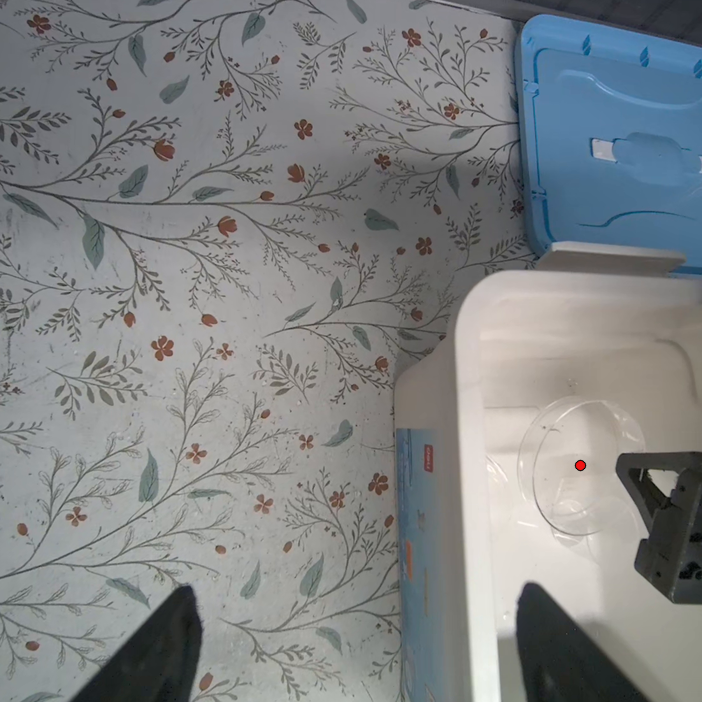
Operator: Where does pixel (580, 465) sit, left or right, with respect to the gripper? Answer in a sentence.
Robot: Measured against the claw, pixel (580, 465) lies right.
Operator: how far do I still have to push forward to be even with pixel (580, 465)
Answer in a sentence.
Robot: For the fingertips to be even with pixel (580, 465), the arm must advance 9.9 inches.
